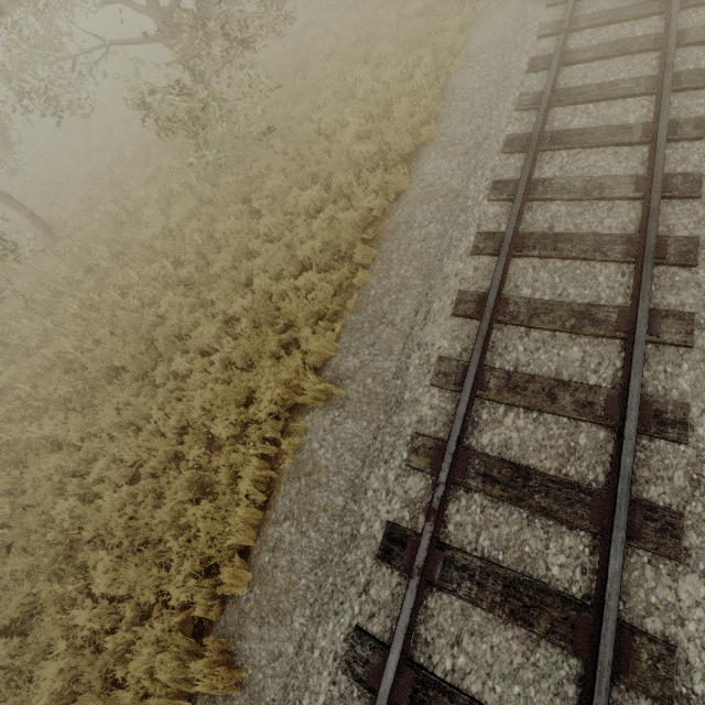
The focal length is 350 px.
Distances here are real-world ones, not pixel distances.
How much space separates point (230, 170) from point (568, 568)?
10707mm

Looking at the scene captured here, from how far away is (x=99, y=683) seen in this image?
15.1 ft

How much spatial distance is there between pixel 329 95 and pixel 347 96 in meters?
0.53

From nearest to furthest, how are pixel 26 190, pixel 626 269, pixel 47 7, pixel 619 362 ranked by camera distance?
pixel 619 362
pixel 626 269
pixel 47 7
pixel 26 190

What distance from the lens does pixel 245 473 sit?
527 cm

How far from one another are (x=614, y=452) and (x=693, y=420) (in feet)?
2.63

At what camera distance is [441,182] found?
20.4 feet

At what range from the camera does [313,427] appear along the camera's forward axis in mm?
5051

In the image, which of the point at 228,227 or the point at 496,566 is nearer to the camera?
the point at 496,566

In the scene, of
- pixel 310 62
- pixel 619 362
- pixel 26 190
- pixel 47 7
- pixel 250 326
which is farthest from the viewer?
pixel 26 190

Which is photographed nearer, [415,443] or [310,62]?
[415,443]

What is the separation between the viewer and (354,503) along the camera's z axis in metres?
4.28

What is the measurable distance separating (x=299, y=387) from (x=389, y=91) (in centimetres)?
726

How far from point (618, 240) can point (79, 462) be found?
9574 mm

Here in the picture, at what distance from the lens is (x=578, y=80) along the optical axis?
232 inches

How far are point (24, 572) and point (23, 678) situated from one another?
1.57 meters

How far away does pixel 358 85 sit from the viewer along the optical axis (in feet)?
27.8

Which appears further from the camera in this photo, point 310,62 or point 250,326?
point 310,62

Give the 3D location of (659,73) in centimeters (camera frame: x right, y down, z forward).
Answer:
(460, -419, 529)

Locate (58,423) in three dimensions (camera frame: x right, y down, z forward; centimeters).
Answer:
(-608, 147, 730)

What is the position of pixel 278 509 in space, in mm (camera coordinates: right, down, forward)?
(-991, 2093, 4699)

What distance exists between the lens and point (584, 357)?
4.00 meters

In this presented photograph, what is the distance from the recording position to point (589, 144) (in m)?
5.18
